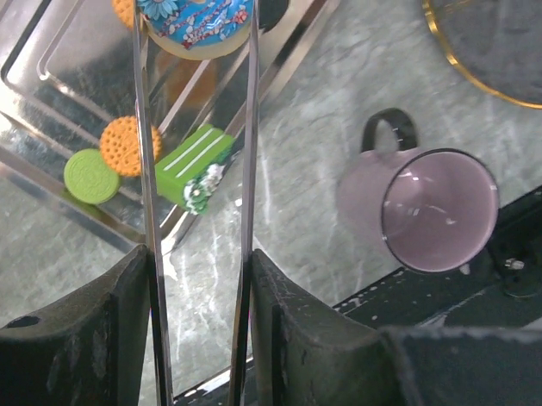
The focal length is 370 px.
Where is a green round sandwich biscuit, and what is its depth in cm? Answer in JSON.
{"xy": [90, 178], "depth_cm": 30.6}
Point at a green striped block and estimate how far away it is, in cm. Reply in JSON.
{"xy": [190, 171], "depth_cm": 28.0}
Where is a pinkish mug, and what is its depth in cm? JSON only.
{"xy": [418, 194], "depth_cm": 33.4}
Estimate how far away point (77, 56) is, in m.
0.300
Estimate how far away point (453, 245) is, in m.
0.278
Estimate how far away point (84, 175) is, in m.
0.305
